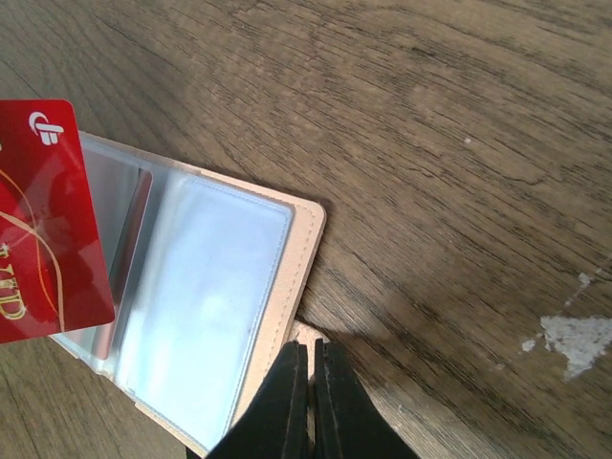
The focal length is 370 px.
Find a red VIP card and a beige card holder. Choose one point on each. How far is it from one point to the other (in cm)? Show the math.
Red VIP card: at (54, 277), depth ~ 13.6 cm
Beige card holder: at (304, 229), depth ~ 12.7 cm
Gap in the image plane ~ 9.4 cm
Depth gap = 13.6 - 12.7 = 0.9 cm
Total distance = sqrt(gap in the image plane**2 + depth gap**2) = sqrt(9.4**2 + 0.9**2) = 9.4 cm
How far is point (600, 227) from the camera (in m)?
0.094
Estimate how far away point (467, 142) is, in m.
0.110
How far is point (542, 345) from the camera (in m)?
0.097
